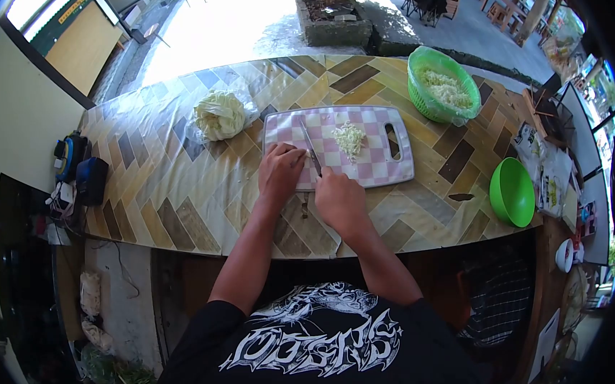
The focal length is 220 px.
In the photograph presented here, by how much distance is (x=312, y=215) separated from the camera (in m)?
0.483

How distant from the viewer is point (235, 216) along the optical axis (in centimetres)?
48.4

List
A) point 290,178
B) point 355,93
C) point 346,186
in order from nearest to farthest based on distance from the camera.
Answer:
point 346,186 → point 290,178 → point 355,93

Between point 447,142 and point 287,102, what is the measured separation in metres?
0.468

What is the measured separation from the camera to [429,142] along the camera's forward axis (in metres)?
0.524

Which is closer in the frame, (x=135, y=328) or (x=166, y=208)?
(x=166, y=208)

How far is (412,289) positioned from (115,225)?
0.801 meters

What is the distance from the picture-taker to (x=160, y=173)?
20.56 inches

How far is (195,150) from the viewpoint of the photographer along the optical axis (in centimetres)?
53.7

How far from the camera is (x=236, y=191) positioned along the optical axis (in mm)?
498

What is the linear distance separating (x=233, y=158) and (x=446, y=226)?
56.0 centimetres

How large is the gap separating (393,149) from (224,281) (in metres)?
0.487

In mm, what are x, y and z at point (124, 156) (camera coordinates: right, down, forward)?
(-612, -116, 548)

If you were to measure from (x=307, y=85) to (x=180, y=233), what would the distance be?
1.722 ft

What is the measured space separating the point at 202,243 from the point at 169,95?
534mm

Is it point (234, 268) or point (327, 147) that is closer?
point (234, 268)

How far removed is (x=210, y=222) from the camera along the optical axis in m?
0.483

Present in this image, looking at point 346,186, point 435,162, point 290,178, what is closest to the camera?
point 346,186

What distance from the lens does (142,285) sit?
1.993 ft

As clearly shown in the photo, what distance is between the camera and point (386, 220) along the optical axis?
0.473 metres

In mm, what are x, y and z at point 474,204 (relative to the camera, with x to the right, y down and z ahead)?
(454, 36, 474)

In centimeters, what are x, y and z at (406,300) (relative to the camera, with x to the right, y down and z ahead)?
(18.9, 20.4, 34.9)

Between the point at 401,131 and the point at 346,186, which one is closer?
the point at 346,186
